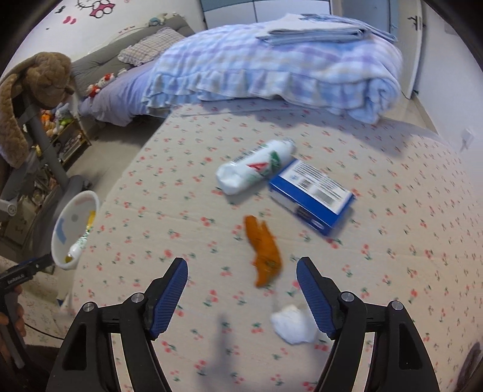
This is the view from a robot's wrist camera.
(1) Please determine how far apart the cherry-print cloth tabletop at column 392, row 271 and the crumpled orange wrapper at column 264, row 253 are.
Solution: Somewhere around 15.5 centimeters.
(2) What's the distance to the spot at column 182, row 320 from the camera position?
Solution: 16.6 centimeters or so.
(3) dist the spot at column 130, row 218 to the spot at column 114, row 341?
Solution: Best guess: 18.3 centimeters.
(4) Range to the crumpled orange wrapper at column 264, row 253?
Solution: The crumpled orange wrapper at column 264, row 253 sits about 17.8 centimeters away.
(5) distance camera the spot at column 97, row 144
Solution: It's 114.7 centimeters away.
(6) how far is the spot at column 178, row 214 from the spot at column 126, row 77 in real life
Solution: Best guess: 102.4 centimeters.
